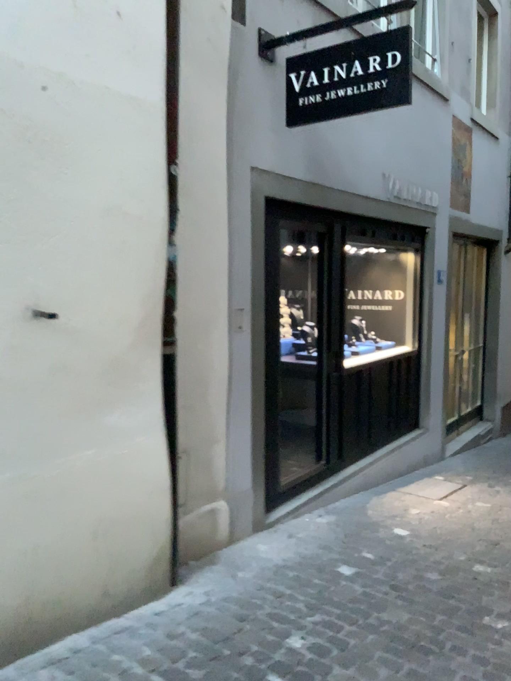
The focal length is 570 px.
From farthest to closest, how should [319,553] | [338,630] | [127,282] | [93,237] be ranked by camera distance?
[319,553], [338,630], [127,282], [93,237]

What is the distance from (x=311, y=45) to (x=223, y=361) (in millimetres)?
1889

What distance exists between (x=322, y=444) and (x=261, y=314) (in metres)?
1.43

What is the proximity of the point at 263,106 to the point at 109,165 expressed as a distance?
1.60 meters

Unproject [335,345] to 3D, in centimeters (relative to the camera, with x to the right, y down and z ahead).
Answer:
(63, 10, 446)

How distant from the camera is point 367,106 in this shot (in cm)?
307

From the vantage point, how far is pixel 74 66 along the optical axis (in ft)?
6.63

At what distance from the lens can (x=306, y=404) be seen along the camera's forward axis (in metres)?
4.90

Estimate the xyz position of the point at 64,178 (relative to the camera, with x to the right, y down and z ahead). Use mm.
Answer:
(-675, -549, 2018)

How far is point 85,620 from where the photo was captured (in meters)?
2.28

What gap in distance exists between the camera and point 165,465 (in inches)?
103

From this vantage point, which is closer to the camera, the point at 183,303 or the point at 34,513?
the point at 34,513

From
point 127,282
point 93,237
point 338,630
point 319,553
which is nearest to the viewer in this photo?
point 93,237

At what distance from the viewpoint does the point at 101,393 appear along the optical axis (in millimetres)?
2254

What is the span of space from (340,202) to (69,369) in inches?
109

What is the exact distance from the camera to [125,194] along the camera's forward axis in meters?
2.25

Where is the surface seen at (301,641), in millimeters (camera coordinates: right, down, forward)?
(192, 1275, 2354)

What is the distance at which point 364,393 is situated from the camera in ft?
16.2

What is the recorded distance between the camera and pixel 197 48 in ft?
9.32

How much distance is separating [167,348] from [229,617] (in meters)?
1.22

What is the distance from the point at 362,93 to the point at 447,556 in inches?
108

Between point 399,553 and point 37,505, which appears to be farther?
point 399,553

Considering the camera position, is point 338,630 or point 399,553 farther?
point 399,553
